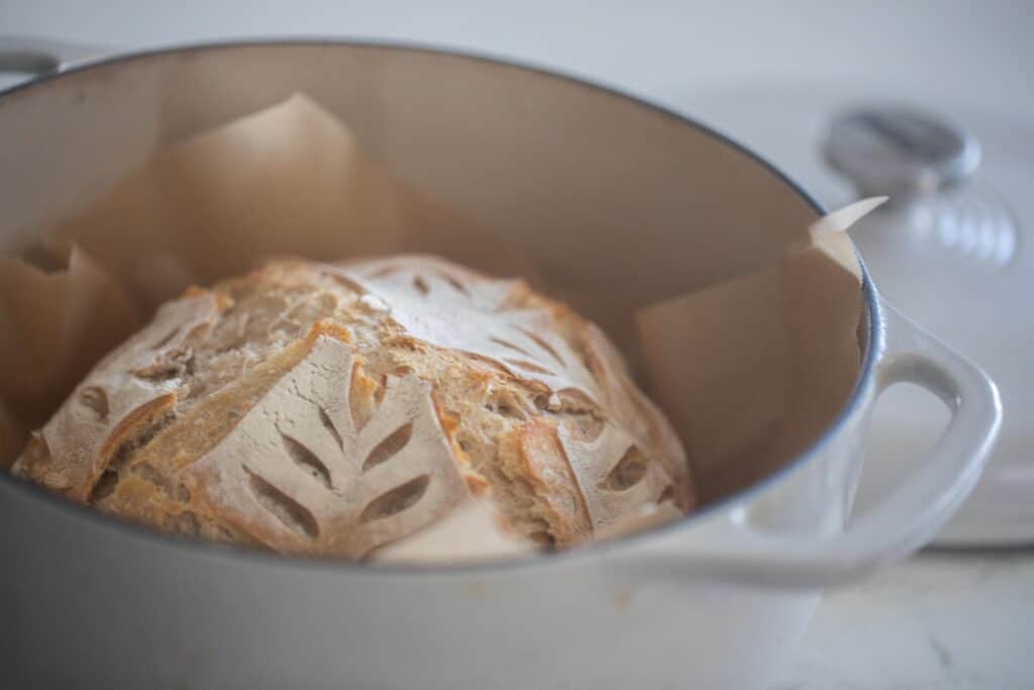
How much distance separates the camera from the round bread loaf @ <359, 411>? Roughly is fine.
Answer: Approx. 47 centimeters.
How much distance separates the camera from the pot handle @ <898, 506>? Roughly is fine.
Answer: Approx. 40 centimeters.
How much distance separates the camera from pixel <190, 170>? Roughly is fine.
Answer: Approx. 58 centimeters.
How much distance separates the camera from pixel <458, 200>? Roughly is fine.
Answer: Approx. 61 centimeters.
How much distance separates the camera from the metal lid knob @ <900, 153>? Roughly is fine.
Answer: Approx. 65 centimeters.
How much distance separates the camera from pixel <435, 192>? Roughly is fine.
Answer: Approx. 61 centimeters.
